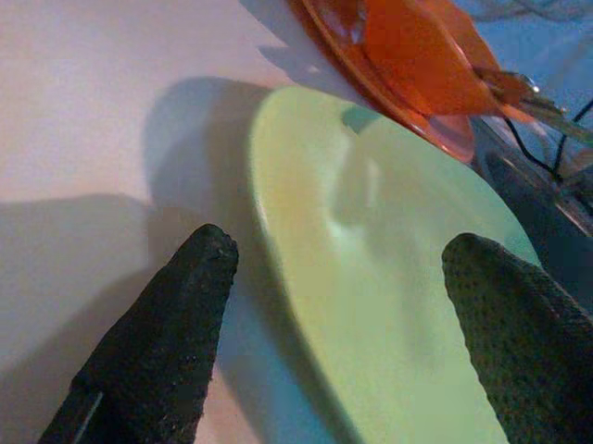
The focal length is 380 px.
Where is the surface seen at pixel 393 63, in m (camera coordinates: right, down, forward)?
(0.067, -0.113, 0.266)

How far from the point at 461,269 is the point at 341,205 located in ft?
0.22

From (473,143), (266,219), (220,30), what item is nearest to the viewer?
(266,219)

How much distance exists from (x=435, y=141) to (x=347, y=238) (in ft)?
0.57

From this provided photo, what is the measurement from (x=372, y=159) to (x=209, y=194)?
0.09 m

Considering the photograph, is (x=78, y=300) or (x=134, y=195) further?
(x=134, y=195)

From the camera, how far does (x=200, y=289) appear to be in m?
0.08

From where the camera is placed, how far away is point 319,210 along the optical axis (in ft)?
0.46

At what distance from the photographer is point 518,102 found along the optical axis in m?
0.24

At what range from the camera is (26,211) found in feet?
0.29

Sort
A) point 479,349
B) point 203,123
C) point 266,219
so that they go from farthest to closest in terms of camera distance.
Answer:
point 203,123, point 266,219, point 479,349

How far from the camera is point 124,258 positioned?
0.315 feet

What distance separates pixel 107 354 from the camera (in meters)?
0.06

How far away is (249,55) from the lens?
185 mm

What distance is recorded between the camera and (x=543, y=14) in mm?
458

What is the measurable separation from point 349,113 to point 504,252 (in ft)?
0.38

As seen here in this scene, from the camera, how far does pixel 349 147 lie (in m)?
0.17

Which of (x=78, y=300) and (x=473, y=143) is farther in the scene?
(x=473, y=143)

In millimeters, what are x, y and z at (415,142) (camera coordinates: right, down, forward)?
(67, -46, 217)

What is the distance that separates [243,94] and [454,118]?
0.25 m

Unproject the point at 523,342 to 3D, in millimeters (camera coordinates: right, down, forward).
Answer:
(41, 22, 69)

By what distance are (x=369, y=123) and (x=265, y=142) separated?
84 mm
